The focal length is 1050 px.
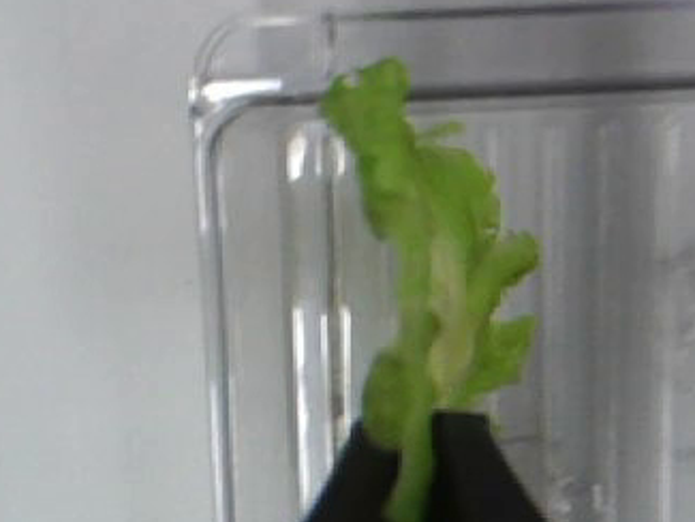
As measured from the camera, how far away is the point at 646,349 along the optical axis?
214 mm

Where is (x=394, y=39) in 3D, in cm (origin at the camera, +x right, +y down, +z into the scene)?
(0.9, -4.3, 20.2)

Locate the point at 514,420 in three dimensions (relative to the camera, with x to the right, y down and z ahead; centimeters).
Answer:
(3.4, 3.3, 21.7)

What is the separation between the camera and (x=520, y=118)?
204 millimetres

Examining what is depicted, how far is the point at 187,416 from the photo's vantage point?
21.7 cm

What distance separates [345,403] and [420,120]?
0.06 meters

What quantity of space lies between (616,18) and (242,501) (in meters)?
0.12

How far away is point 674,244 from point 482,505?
0.13 meters

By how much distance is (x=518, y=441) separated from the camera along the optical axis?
218 millimetres

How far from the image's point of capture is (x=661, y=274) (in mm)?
210

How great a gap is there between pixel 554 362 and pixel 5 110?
0.12m

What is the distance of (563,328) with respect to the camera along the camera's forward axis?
21.3cm

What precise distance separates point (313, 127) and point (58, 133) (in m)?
0.05

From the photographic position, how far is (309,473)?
8.66 inches

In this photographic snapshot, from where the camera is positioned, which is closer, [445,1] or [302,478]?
[445,1]

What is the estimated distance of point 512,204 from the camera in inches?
8.18

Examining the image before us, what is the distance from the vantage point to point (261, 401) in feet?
0.71

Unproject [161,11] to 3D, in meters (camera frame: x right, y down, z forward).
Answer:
(-0.035, -0.047, 0.201)

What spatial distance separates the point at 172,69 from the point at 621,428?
11.6 cm
